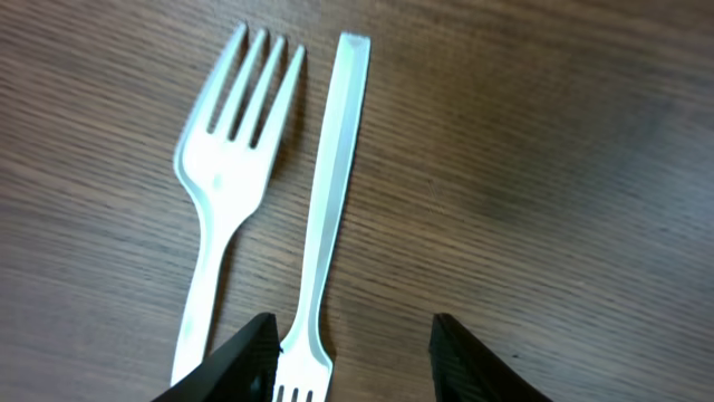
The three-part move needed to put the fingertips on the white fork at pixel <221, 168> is 3.9 cm left, 3.5 cm up and 2.8 cm forward.
